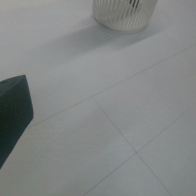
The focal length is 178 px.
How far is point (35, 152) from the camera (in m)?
0.186
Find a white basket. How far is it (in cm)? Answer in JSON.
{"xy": [124, 15], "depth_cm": 30.8}
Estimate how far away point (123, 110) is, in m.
0.239
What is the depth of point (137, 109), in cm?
24.5
